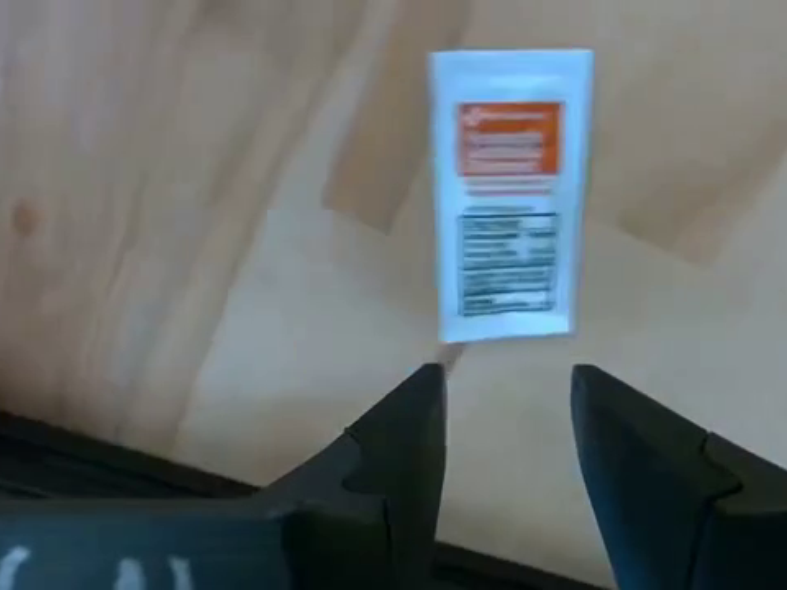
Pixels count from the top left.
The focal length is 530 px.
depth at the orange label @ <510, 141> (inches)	4.2
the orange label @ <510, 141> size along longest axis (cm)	2.0
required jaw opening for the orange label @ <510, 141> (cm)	1.4
